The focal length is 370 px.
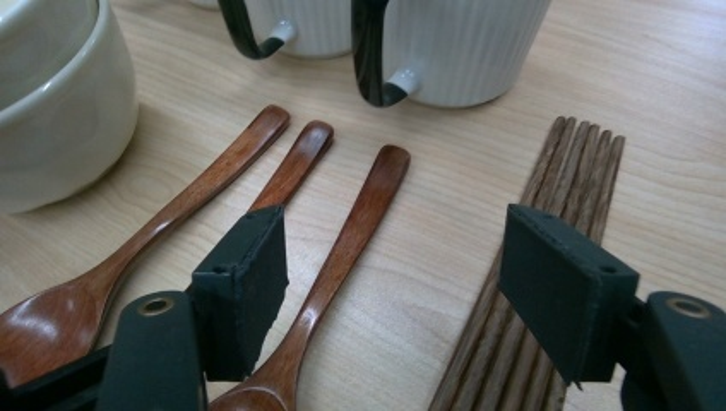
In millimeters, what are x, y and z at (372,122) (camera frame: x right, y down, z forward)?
(6, -44, 200)

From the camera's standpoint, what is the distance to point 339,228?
167 mm

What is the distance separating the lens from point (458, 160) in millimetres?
186

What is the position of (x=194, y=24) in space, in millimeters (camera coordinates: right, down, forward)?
(-112, -121, 247)

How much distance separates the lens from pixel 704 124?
0.640 ft

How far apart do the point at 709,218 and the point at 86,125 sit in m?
0.269

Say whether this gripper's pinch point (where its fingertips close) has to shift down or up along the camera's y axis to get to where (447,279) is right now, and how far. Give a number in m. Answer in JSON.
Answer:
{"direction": "down", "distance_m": 0.024}

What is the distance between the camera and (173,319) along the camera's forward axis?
6.1 centimetres

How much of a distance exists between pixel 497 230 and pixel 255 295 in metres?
0.122

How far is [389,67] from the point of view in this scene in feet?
0.631

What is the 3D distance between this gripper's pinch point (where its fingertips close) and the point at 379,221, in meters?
0.052

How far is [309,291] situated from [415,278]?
0.044 metres

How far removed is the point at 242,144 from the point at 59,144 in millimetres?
72

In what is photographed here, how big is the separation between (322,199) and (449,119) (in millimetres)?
83

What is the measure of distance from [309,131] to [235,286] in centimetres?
13.1

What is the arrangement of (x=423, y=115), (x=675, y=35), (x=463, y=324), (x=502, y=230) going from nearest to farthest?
(x=463, y=324)
(x=502, y=230)
(x=423, y=115)
(x=675, y=35)

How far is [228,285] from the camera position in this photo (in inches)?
2.62

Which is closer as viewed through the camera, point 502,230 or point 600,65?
point 502,230

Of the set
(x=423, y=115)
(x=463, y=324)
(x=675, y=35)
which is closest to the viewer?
(x=463, y=324)

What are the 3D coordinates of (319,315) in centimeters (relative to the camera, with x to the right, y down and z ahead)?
(-1.6, 4.2, 14.0)

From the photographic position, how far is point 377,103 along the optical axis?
0.540ft

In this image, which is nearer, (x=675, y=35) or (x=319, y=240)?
(x=319, y=240)

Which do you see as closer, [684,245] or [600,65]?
[684,245]

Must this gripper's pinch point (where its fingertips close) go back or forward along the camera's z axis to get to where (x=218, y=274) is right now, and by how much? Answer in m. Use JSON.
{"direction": "back", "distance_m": 0.046}

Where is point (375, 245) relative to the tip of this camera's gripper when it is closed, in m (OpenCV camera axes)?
(-0.003, 0.011, 0.050)

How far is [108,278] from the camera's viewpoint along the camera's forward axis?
5.73 inches

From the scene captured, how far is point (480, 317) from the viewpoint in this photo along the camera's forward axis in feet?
0.464
